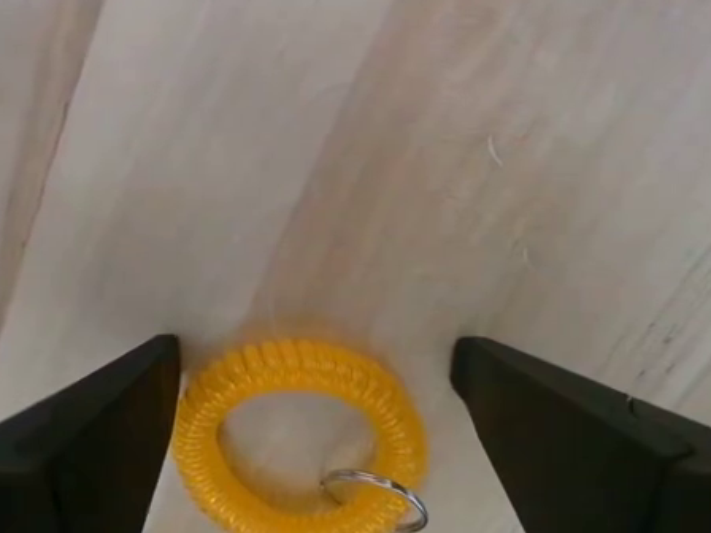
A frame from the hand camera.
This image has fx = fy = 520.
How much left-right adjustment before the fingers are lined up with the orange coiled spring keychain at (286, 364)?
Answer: left: 0.9 centimetres
